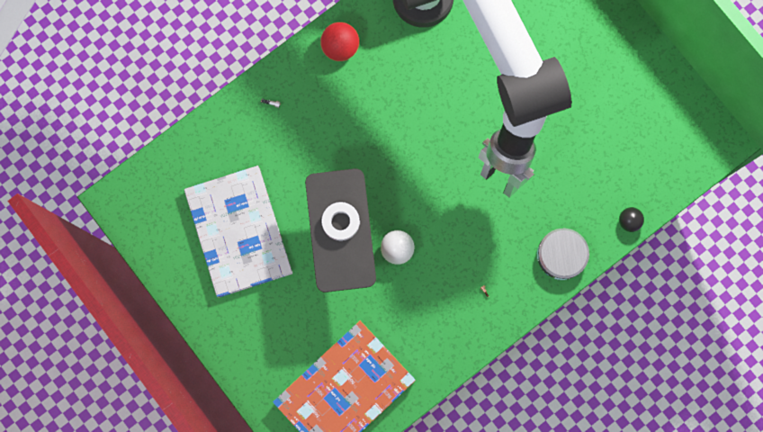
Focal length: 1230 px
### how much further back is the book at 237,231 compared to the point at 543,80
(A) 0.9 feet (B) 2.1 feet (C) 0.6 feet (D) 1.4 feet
A

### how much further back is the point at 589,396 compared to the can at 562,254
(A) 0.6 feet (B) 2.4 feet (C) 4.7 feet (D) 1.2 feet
B

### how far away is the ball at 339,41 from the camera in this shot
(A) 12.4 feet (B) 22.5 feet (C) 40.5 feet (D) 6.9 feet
D

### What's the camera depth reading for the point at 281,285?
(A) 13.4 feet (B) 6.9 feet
B

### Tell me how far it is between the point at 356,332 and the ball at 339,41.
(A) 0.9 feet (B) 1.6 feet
B

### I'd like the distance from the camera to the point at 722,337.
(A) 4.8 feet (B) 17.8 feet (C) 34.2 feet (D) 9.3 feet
D

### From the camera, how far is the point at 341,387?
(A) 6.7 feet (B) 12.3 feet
A

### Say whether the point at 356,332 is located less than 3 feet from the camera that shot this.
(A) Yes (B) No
B

